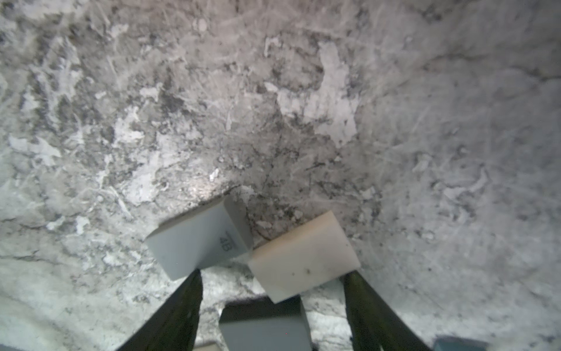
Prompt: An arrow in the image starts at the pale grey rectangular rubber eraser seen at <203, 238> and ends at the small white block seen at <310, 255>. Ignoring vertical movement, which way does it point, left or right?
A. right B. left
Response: A

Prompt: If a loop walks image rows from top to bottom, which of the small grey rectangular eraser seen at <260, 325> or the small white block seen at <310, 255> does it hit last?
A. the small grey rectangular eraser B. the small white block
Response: A

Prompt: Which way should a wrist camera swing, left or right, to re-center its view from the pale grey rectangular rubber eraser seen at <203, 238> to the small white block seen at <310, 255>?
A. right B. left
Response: A

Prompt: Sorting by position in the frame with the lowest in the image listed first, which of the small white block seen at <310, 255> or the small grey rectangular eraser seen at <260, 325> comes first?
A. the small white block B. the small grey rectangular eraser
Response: B

